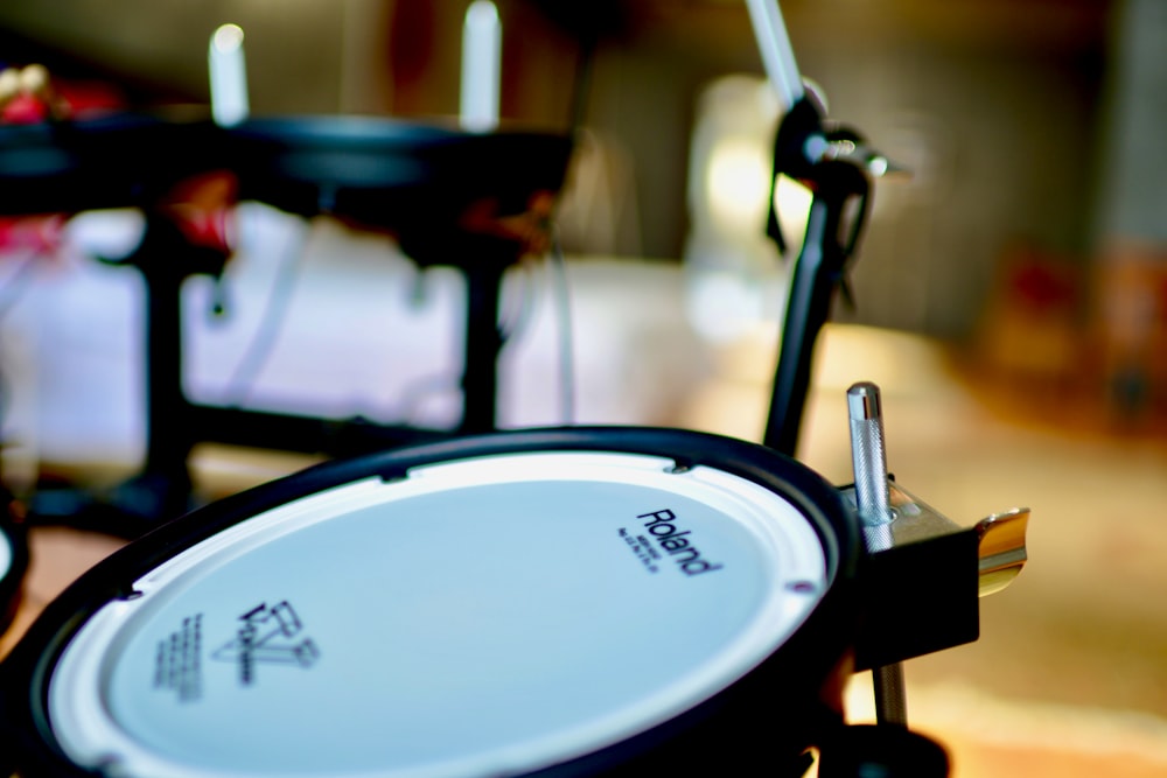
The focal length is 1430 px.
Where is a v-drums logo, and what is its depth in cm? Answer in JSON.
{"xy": [268, 640], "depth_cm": 54.0}
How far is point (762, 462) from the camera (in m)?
0.594
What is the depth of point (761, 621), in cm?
50.9
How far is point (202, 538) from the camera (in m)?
0.616
